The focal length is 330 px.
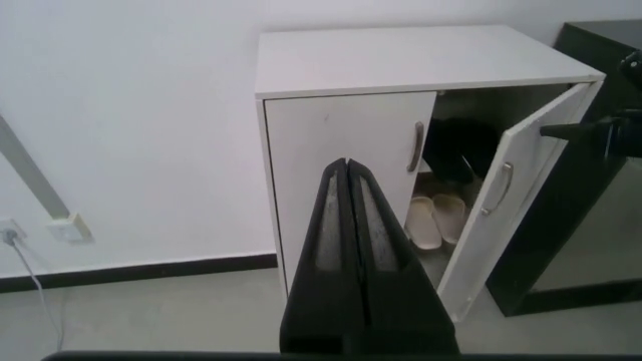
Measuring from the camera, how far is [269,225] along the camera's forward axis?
111.8 centimetres

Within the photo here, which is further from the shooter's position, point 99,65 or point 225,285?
point 225,285

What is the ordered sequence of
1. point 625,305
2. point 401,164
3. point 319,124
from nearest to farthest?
1. point 319,124
2. point 401,164
3. point 625,305

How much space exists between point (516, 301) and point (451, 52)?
0.865 meters

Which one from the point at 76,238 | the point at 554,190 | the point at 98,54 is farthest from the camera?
the point at 76,238

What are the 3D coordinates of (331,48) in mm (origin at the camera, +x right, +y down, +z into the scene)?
(21, -258, 622)

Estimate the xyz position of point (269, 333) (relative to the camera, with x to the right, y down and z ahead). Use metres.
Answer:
(-0.168, 0.492, 1.083)

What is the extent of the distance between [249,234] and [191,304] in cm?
32.3

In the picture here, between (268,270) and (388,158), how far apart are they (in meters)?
0.816

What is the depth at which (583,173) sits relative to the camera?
0.765 m

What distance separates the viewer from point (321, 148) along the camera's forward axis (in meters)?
0.553

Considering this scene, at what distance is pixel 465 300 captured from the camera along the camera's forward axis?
977 mm

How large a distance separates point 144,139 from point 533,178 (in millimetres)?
920

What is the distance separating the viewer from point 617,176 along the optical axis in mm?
700

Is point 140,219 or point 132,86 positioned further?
point 140,219

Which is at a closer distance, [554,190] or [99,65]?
[99,65]

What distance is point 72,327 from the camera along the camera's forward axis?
1.087 m

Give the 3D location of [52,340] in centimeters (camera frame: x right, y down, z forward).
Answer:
(-86.6, 50.4, 105.6)

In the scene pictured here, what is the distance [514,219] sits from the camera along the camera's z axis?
75.8 cm

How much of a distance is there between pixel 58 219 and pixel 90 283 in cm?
34.3

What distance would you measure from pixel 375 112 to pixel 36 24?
70.3 centimetres

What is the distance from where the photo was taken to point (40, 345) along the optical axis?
3.432 ft

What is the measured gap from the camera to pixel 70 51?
2.280 feet
